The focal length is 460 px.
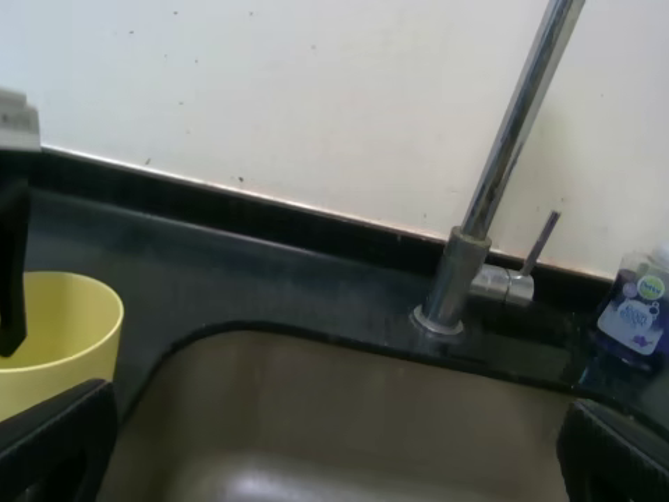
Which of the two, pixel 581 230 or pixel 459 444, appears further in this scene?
pixel 581 230

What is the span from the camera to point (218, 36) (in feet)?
1.46

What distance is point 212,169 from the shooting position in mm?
499

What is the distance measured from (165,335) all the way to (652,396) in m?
0.43

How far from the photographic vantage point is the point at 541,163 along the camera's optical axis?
19.12 inches

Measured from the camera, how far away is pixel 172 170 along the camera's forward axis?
0.50 m

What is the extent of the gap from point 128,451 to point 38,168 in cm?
35.9

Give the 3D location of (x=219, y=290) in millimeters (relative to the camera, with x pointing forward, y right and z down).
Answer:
(388, -97, 34)

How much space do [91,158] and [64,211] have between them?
0.07 metres

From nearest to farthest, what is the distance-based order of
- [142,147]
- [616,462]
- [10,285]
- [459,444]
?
[616,462], [10,285], [459,444], [142,147]

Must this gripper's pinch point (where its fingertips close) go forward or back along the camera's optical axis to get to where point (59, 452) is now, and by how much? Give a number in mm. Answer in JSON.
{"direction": "back", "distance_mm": 22}

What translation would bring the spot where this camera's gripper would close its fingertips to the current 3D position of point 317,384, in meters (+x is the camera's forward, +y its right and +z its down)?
(0.232, -0.014, 0.067)

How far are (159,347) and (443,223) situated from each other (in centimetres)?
33.0

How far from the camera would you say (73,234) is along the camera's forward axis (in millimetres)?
413

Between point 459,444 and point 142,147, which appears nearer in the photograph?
point 459,444

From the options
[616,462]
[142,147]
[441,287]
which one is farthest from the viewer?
[142,147]

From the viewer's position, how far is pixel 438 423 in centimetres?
32.5

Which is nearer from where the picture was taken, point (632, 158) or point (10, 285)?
point (10, 285)

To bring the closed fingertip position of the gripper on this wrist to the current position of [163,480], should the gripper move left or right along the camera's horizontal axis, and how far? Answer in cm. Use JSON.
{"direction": "left", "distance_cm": 9.9}

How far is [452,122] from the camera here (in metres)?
0.47

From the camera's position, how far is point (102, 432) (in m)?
0.09

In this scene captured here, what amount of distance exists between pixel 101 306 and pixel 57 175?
0.959ft

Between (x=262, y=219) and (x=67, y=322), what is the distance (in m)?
0.25

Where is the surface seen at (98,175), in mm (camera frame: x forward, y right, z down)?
(478, -246, -79)

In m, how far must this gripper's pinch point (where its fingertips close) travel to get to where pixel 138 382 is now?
0.23

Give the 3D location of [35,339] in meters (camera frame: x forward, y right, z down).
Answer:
(0.254, -0.167, 0.050)

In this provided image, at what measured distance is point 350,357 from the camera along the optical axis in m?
0.34
